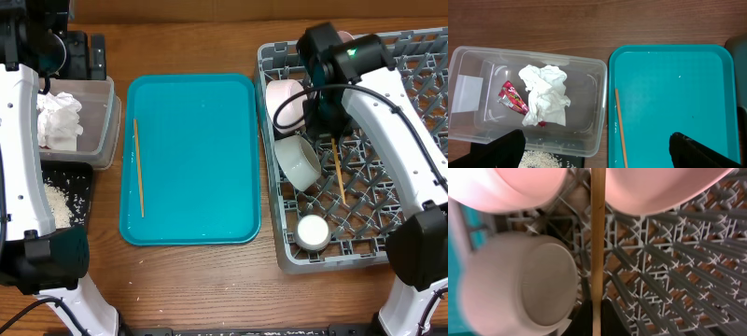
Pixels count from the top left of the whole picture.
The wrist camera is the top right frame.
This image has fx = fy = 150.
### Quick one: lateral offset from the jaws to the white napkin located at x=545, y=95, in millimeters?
Around 112 mm to the left.

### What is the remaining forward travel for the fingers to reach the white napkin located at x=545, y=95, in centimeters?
It's 21.2 cm.

